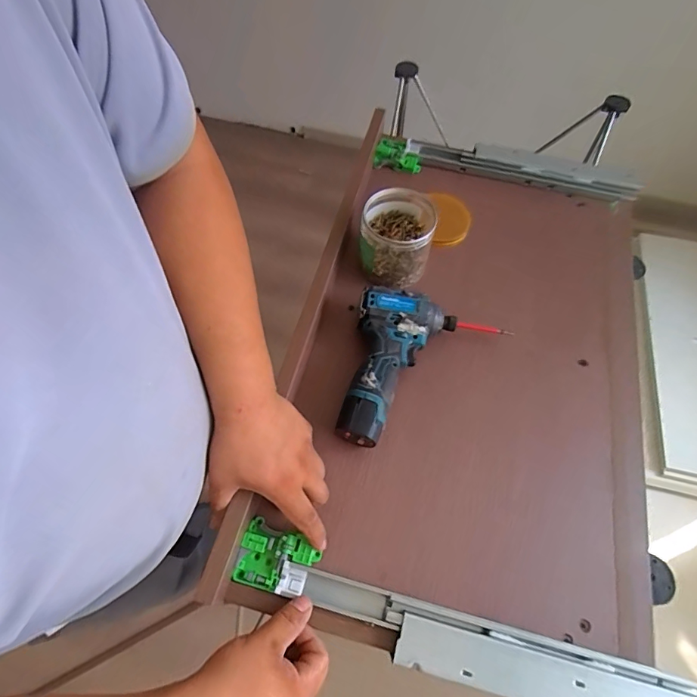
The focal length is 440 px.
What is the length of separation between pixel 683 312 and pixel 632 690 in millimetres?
1505

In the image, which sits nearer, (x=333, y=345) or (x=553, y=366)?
(x=553, y=366)

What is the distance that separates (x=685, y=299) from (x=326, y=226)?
4.557ft

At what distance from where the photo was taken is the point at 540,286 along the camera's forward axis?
32.86 inches

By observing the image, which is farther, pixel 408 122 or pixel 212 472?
pixel 408 122

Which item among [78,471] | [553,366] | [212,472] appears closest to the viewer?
[78,471]

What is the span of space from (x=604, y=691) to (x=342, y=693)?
99.9cm

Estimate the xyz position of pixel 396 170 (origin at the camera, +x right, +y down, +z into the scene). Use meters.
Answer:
(0.087, -0.322, 0.803)

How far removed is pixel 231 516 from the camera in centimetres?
43.7

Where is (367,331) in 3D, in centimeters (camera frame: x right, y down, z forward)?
(2.4, -2.2, 56.5)

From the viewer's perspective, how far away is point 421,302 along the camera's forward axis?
0.568 meters

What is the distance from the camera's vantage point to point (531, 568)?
0.503 metres

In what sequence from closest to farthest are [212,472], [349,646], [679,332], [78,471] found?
[78,471], [212,472], [349,646], [679,332]

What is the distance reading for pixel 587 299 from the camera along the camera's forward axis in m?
0.776

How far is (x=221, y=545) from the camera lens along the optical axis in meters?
0.426

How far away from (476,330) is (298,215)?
1618 mm

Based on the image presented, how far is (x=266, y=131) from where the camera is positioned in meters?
2.286

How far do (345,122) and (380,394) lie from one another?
1.481 metres

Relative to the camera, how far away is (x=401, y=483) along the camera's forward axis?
574 mm

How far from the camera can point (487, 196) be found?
31.71 inches

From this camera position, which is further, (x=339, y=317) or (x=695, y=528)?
(x=695, y=528)

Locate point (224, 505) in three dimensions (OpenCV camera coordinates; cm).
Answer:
(-12.2, 15.5, 43.8)

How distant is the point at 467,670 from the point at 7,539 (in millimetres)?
385
